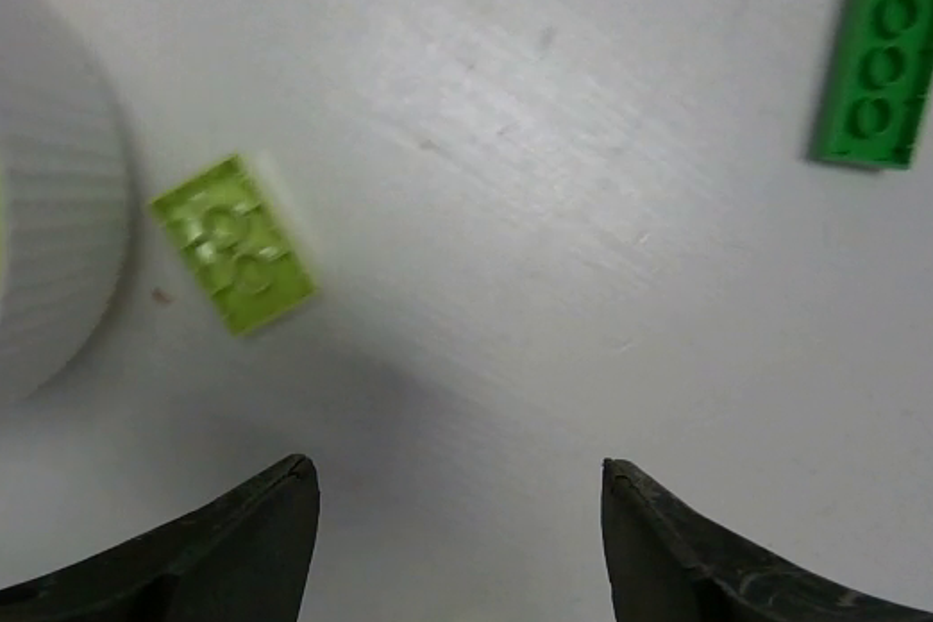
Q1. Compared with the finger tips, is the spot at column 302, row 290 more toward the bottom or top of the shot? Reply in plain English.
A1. The spot at column 302, row 290 is closer to the top edge than the finger tips.

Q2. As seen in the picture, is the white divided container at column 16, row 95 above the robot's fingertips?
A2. yes

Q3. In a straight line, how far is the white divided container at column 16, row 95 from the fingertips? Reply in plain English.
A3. roughly 12.2 cm

